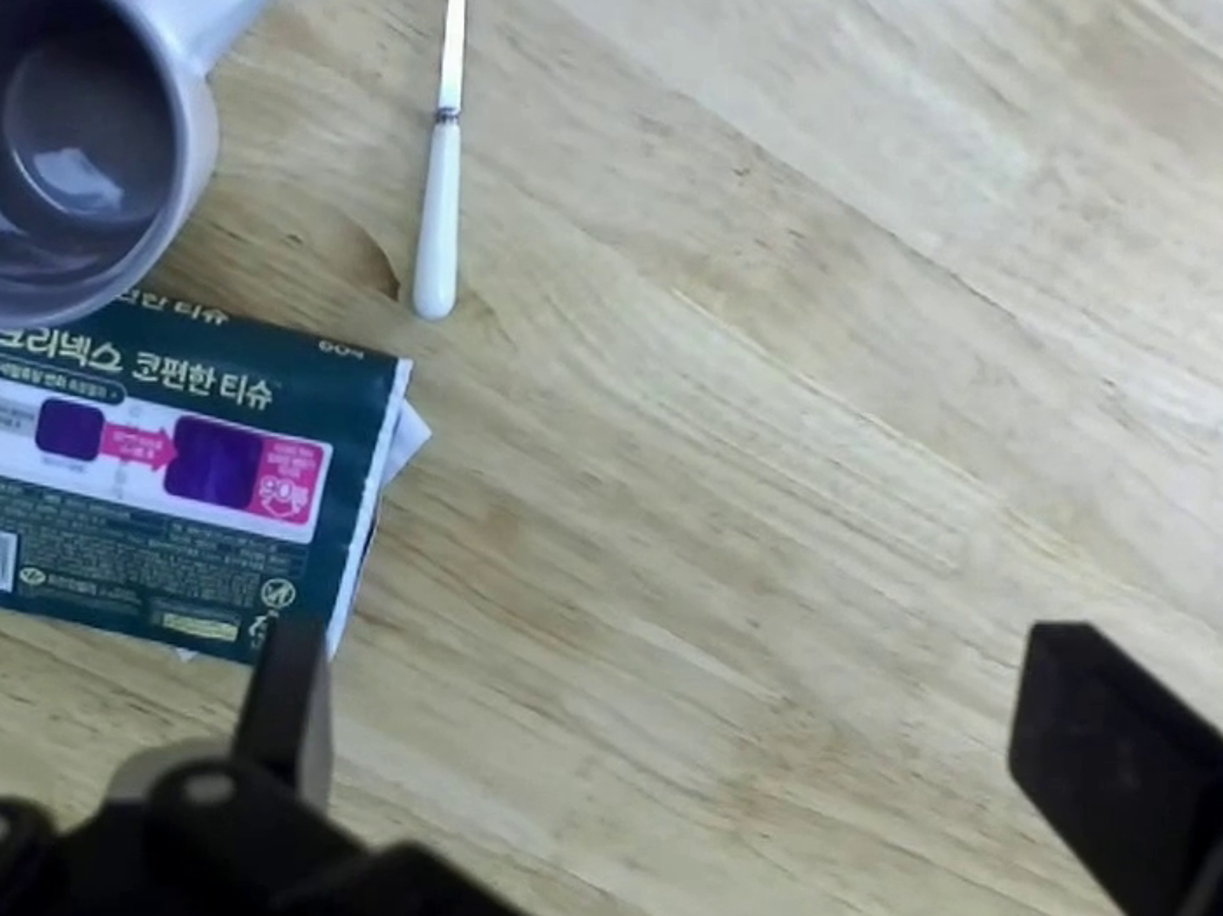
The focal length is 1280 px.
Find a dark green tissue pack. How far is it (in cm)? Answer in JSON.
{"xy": [110, 475], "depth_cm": 39.9}
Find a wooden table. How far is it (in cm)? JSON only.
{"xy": [712, 318], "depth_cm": 42.5}
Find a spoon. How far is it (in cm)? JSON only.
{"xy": [440, 213], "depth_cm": 40.5}
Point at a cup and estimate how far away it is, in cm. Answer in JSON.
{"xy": [0, 126], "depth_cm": 38.5}
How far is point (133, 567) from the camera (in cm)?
41.2
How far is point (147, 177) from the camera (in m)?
0.395
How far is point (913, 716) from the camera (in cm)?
47.4
